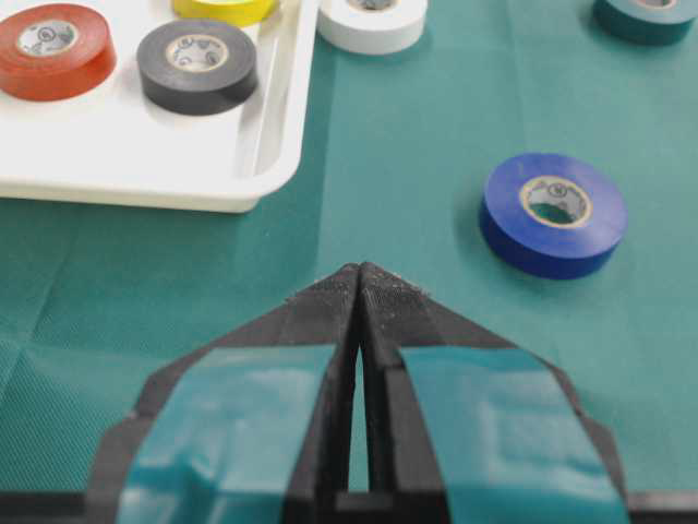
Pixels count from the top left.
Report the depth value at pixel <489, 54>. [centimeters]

45.3 cm

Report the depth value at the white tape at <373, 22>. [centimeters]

43.8 cm

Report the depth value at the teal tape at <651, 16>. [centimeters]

45.8 cm

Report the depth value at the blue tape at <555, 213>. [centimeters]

35.1 cm

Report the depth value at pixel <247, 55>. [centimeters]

39.6 cm

